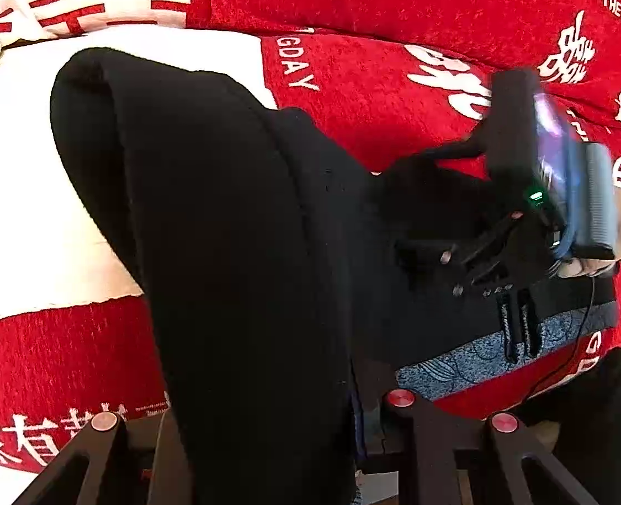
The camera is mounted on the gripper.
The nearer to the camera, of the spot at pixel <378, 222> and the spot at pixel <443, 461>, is the spot at pixel <443, 461>.
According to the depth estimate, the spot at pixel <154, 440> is 0.064 m from the camera.
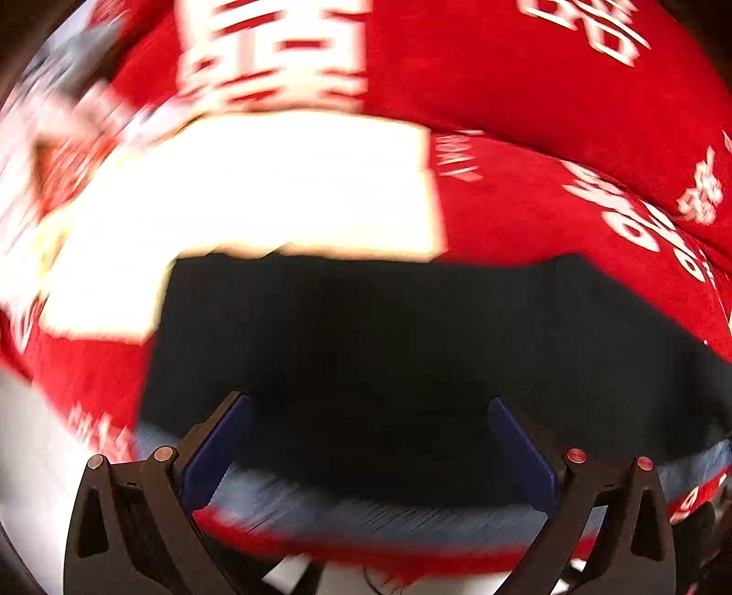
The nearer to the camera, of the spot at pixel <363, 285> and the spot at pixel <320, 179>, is the spot at pixel <363, 285>.
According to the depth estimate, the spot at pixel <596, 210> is 0.257 m from the camera.
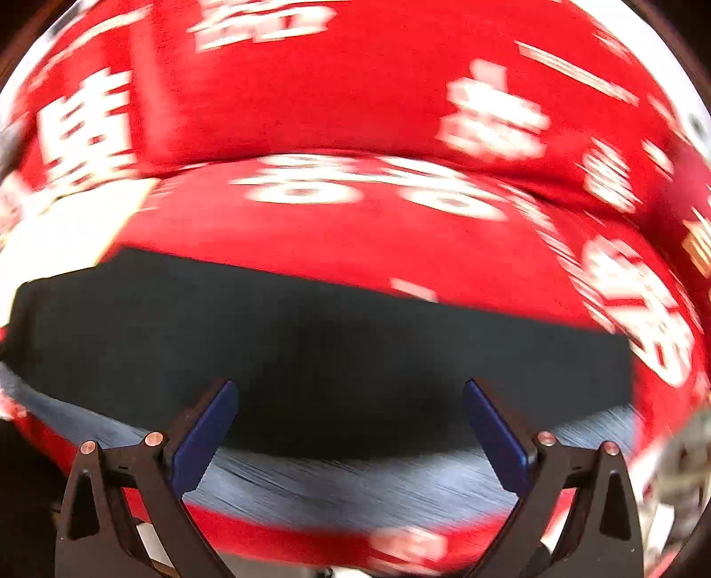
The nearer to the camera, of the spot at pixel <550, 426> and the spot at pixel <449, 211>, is the spot at pixel <550, 426>.
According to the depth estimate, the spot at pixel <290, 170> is 0.373 m from the camera.
